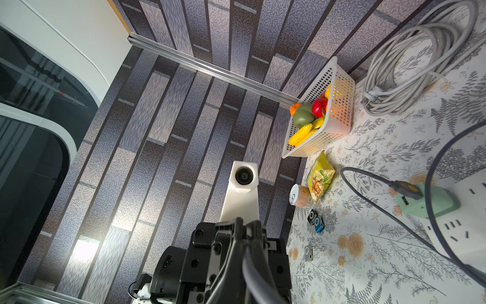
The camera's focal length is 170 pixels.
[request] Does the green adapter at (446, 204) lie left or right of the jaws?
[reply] right
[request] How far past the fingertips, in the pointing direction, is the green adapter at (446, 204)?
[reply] 0.107m
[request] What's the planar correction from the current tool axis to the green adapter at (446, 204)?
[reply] right 0.256m, down 0.064m
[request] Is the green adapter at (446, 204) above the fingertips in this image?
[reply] yes
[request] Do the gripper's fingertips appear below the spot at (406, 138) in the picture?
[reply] yes
